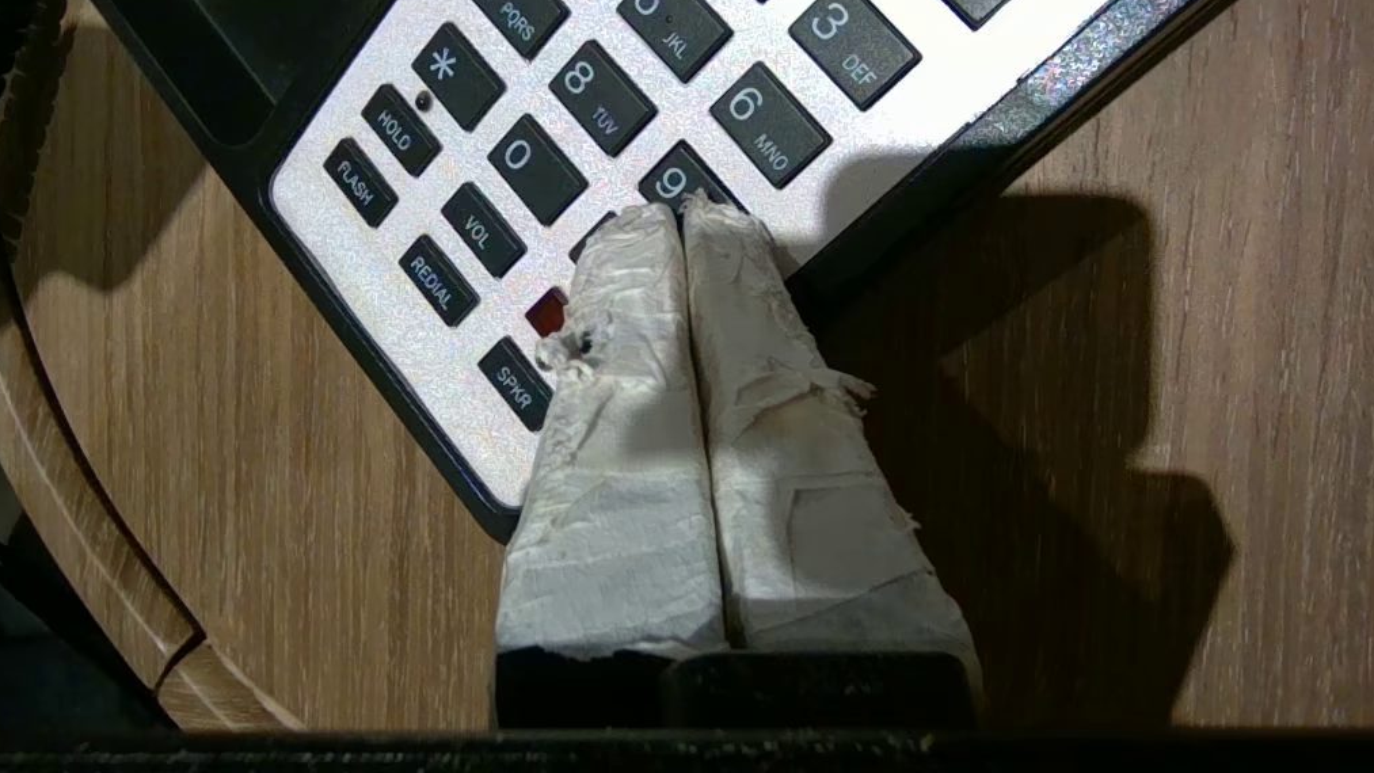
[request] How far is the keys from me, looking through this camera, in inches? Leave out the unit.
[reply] 4.9
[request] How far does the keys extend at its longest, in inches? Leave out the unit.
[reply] 0.6
